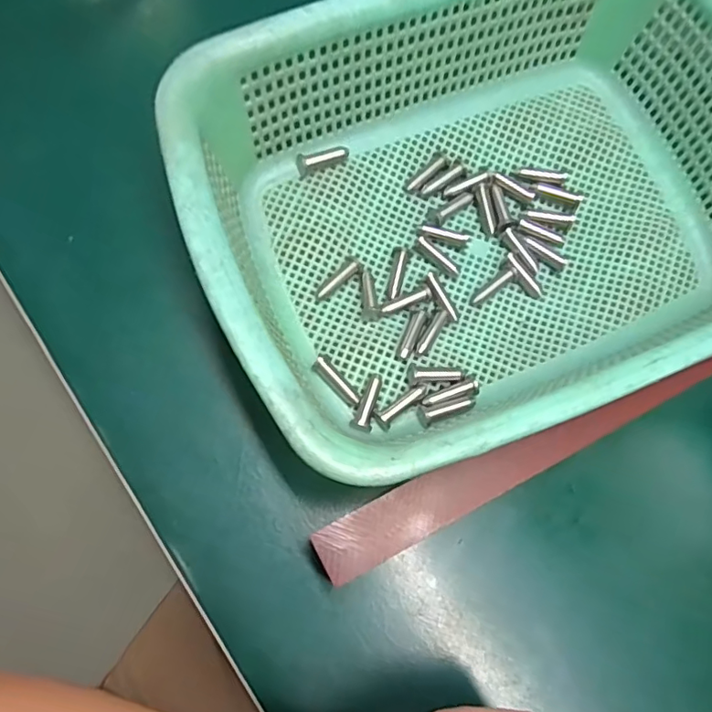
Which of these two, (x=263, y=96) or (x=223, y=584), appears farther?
(x=263, y=96)

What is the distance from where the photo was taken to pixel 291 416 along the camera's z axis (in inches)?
8.35

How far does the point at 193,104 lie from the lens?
255 millimetres

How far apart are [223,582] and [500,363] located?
184mm

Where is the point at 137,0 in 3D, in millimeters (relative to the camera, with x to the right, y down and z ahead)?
(-149, -241, 406)

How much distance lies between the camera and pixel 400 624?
26.1 centimetres

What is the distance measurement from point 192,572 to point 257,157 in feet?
0.73

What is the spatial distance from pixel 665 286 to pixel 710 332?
0.09 metres

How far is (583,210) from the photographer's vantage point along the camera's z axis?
0.34 meters

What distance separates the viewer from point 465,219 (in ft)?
1.10

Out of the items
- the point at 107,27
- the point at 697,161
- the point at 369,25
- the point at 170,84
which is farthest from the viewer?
the point at 107,27

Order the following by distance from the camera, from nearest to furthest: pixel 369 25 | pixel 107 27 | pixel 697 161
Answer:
pixel 369 25 → pixel 697 161 → pixel 107 27

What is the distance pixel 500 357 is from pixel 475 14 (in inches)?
7.06

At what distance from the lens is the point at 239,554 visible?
263 mm

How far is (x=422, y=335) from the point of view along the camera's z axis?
297 mm

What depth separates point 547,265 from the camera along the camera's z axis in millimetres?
327

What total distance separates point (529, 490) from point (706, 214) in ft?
0.64

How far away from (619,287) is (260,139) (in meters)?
0.22

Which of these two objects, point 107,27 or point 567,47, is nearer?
point 567,47

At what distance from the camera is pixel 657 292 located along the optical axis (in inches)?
12.59

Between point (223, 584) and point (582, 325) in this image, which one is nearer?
point (223, 584)

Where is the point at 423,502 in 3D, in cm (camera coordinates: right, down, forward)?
(3.1, 6.7, 24.1)

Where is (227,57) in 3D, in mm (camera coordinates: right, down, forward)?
(-58, -133, 263)
